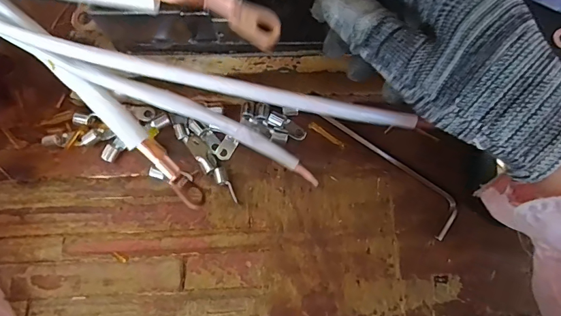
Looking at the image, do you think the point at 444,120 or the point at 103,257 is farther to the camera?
the point at 103,257

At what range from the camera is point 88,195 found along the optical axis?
0.33 metres

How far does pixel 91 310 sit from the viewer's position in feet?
1.00

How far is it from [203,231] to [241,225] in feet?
0.10

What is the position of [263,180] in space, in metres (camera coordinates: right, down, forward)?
(-0.014, 0.018, 0.324)

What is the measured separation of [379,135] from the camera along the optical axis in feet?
1.09

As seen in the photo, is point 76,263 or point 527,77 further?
point 76,263

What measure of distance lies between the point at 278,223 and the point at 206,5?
6.87 inches

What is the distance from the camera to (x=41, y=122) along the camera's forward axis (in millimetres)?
336

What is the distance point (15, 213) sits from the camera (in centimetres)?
32.4

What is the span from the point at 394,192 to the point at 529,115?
16.9 centimetres

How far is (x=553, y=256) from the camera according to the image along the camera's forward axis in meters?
0.19

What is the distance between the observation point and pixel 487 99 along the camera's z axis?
158 mm

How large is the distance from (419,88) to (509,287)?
21.2 cm

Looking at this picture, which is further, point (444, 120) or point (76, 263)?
point (76, 263)

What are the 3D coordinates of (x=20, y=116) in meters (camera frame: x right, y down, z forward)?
(-0.212, -0.033, 0.341)

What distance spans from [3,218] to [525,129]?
14.05 inches

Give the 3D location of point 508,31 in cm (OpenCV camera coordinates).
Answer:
(8.7, -4.8, 15.6)

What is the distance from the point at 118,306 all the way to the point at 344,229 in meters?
0.18

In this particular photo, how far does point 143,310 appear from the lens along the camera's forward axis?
306mm

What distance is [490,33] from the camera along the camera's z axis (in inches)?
6.14
